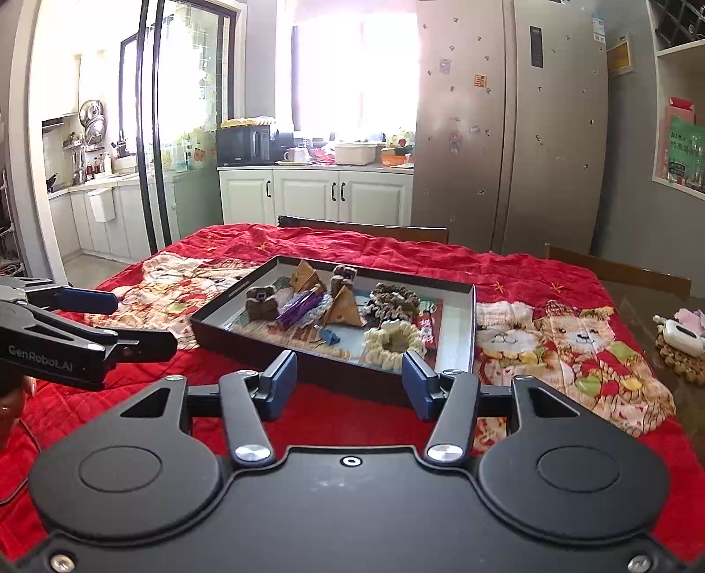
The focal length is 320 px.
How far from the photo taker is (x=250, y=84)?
7.087 ft

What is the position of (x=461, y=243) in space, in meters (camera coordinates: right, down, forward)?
(0.522, -0.155, 1.470)

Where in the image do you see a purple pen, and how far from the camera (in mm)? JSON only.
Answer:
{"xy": [300, 306], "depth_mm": 410}

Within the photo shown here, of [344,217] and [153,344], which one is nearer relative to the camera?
[153,344]

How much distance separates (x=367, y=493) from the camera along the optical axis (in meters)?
0.046

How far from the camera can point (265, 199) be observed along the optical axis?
2.086 m

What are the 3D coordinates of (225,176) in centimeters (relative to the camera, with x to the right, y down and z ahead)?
(-87.4, -70.8, 211.2)

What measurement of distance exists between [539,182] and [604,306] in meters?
1.036

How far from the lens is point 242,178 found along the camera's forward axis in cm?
207.7

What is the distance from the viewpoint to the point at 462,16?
1040mm

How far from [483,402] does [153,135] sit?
2116 mm

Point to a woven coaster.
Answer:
[677,362]

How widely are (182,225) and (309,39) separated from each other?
1.687 metres

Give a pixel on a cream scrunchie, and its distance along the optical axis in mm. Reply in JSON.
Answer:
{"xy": [392, 342], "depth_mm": 365}

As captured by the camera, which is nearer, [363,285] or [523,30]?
[363,285]

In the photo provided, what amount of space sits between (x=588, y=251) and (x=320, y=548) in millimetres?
1705

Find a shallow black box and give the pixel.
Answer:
(468,335)

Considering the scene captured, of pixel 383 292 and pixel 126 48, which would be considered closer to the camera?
pixel 383 292

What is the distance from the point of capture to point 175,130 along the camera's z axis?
73.26 inches

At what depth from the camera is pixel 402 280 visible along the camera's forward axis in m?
0.483

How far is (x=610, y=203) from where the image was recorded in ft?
3.773
